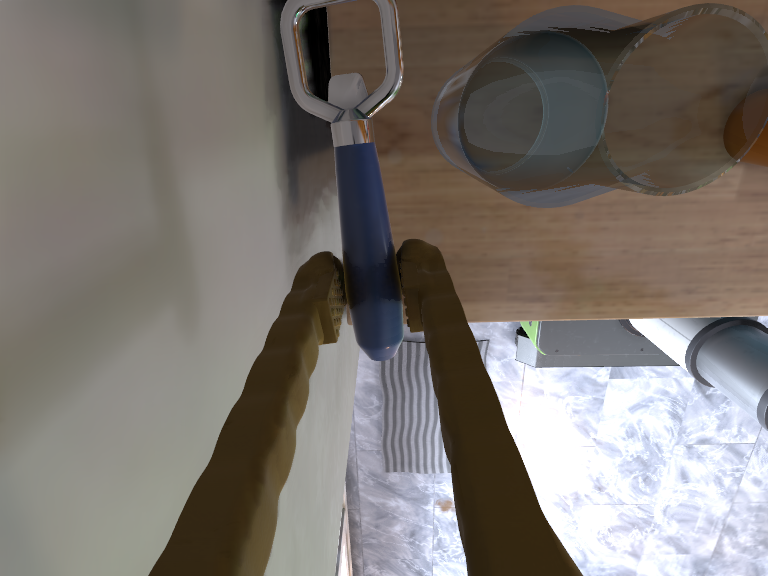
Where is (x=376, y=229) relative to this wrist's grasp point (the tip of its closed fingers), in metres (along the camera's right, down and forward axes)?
(0.002, -0.017, -0.018)

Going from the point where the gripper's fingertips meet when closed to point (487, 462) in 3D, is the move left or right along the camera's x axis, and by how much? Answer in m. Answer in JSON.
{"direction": "right", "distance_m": 0.023}

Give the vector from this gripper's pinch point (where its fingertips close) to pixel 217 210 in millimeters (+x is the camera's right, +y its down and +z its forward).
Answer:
(-82, -35, 41)

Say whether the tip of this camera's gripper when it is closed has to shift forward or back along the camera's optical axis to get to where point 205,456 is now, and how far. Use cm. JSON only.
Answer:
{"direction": "forward", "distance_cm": 2.1}

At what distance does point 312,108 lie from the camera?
151 mm

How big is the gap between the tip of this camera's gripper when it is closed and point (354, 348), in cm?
87.1

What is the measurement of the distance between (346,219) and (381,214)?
0.044 feet

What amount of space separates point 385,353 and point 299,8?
0.131 m

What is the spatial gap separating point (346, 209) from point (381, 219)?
0.014 meters

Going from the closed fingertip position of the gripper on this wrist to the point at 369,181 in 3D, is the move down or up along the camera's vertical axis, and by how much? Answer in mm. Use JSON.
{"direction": "up", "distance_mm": 34}

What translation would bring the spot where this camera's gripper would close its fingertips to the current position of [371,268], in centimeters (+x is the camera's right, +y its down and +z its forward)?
(0.0, -0.2, -1.5)

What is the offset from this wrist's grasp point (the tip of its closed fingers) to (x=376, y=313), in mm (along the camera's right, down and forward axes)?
(2, 15, -10)

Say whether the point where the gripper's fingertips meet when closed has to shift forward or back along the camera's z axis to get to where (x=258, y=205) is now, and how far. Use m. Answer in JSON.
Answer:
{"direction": "forward", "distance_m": 0.110}

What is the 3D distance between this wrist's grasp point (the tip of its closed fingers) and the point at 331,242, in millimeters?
487

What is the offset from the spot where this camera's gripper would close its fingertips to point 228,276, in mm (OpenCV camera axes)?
(-81, -1, 54)

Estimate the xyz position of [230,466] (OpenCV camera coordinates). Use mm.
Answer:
(-29, 34, 78)

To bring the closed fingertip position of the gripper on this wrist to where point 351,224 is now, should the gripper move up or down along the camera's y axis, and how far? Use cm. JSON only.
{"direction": "up", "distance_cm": 1.9}

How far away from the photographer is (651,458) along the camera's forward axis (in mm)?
1595

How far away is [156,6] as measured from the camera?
0.528 feet

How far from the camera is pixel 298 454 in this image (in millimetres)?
387
